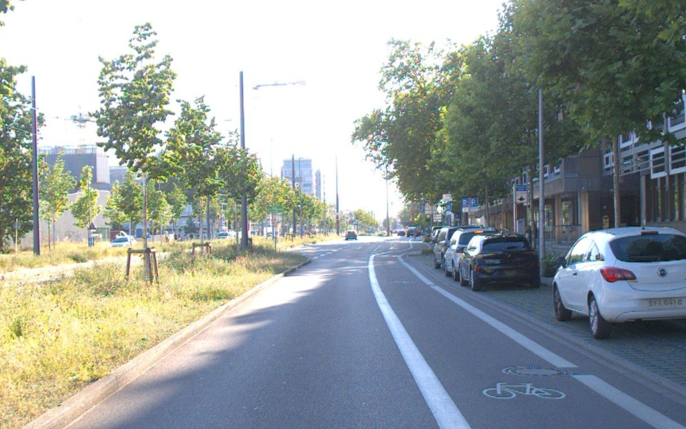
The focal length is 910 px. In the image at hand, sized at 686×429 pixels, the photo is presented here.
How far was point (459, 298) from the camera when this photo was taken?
2149cm

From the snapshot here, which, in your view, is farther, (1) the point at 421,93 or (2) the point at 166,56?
(1) the point at 421,93

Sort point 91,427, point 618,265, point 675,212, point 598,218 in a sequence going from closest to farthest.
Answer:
point 91,427 < point 618,265 < point 675,212 < point 598,218

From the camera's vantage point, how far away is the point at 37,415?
7295mm

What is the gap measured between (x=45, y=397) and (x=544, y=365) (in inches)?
223

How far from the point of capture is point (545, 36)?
68.8 ft

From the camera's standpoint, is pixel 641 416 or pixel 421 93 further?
pixel 421 93

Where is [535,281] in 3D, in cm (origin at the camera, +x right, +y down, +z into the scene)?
(501, 168, 2360)

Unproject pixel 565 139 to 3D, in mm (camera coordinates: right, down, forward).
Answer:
(7275, -2353, 29627)

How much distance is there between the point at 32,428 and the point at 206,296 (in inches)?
501

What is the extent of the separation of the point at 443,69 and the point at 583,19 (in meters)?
54.5

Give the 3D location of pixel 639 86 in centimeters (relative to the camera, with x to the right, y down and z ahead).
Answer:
(657, -270, 2014)

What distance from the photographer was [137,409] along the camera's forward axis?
26.5ft

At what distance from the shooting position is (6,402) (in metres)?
7.61

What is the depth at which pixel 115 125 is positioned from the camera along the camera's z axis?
21280mm

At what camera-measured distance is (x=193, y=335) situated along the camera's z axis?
13.4 metres

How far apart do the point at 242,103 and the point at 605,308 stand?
39822 millimetres

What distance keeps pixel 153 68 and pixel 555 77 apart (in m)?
9.51

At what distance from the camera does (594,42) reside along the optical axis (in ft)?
71.9

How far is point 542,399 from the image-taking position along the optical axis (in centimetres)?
848

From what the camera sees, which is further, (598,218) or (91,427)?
(598,218)

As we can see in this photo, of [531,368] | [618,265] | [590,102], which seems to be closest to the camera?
[531,368]

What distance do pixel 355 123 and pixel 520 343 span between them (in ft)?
220
